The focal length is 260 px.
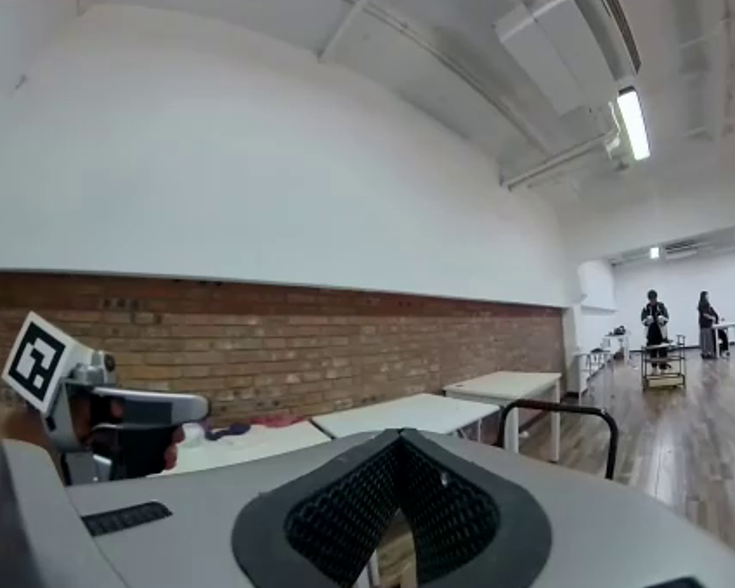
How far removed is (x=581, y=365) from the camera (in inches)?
114.70

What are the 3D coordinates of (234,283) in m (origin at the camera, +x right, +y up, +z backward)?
(-0.640, 0.053, -1.205)

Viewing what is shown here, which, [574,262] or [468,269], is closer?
[468,269]

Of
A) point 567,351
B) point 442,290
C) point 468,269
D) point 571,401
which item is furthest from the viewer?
point 567,351

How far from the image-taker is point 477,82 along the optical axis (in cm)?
169.8

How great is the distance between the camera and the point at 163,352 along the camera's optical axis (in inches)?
38.95

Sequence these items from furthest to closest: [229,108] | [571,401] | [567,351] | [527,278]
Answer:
[567,351], [571,401], [527,278], [229,108]

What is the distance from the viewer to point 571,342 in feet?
10.283

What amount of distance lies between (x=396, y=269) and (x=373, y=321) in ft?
1.130

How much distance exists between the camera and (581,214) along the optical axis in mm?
3112

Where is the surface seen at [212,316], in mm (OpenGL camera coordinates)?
(-718, -99, -1127)

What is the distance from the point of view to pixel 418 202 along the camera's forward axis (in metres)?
1.766

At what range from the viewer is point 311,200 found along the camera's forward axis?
1.333m

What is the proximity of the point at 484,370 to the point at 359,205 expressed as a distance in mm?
1702

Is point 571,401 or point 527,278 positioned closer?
point 527,278

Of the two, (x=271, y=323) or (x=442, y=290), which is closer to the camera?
(x=271, y=323)

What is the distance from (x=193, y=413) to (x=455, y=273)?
185.0cm

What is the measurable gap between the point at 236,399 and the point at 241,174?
1.058 meters

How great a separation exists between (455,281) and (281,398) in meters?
1.369

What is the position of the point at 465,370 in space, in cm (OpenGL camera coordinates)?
(78.1, -61.5, -194.4)

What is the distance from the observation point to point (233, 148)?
1144mm

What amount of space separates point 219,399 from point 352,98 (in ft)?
6.545

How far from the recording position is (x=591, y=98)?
3.973ft
